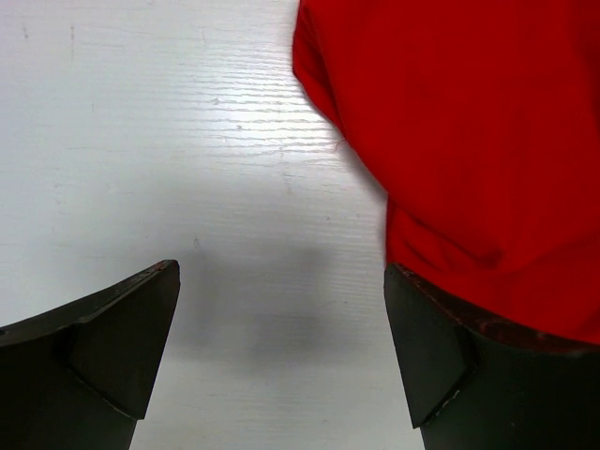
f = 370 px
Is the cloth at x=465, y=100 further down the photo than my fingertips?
no
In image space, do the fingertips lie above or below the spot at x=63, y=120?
below
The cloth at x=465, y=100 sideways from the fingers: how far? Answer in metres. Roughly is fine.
0.10 to the right
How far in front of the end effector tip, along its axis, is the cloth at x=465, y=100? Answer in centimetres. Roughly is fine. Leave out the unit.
9
